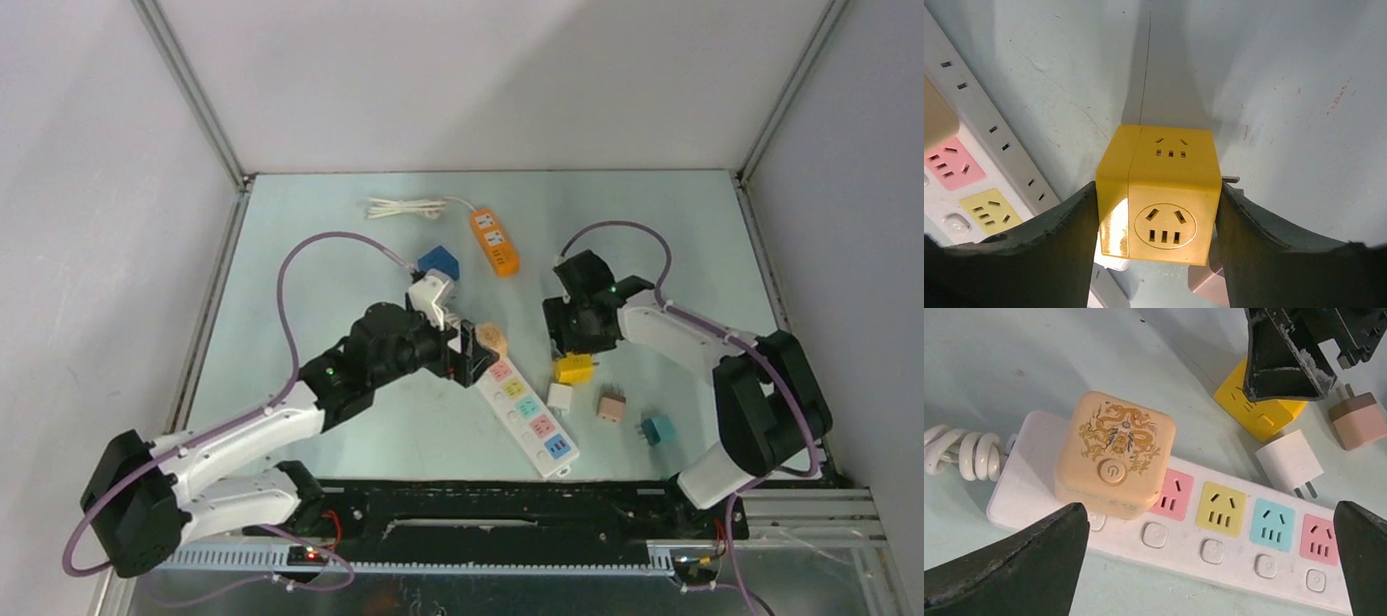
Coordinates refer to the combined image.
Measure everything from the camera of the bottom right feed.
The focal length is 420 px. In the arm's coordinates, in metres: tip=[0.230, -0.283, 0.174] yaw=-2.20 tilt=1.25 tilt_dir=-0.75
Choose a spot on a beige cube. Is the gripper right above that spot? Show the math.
Beige cube: at (1114, 456)
Spot straight below the gripper: (1142, 555)
Error right in the picture ~ -0.028 m
Error up in the picture ~ 0.044 m
Picture right, in the arm's axes = (cos(yaw), sin(yaw)) = (cos(-2.20), sin(-2.20)) = (-0.589, -0.808)
Picture up, in the arm's axes = (-sin(yaw), cos(yaw)) = (0.808, -0.589)
Move = error right * picture right + error up * picture up = -0.028 * (-0.589, -0.808) + 0.044 * (0.808, -0.589) = (0.052, -0.003) m
Target = tip + move = (0.230, -0.283) + (0.052, -0.003) = (0.282, -0.286) m
Length of the move = sqrt(0.052**2 + (-0.003)**2) = 0.052 m
Lined up (within 0.02 m)? 0.052 >= 0.02, so no
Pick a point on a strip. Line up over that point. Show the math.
Strip: at (1231, 518)
Spot straight below the gripper: (1142, 555)
Error right in the picture ~ 0.062 m
Error up in the picture ~ 0.028 m
Picture right, in the arm's axes = (cos(yaw), sin(yaw)) = (cos(-2.20), sin(-2.20)) = (-0.589, -0.808)
Picture up, in the arm's axes = (-sin(yaw), cos(yaw)) = (0.808, -0.589)
Move = error right * picture right + error up * picture up = 0.062 * (-0.589, -0.808) + 0.028 * (0.808, -0.589) = (-0.014, -0.067) m
Target = tip + move = (0.230, -0.283) + (-0.014, -0.067) = (0.216, -0.350) m
Length of the move = sqrt((-0.014)**2 + (-0.067)**2) = 0.068 m
Lined up before moving (within 0.02 m)? 0.068 >= 0.02, so no
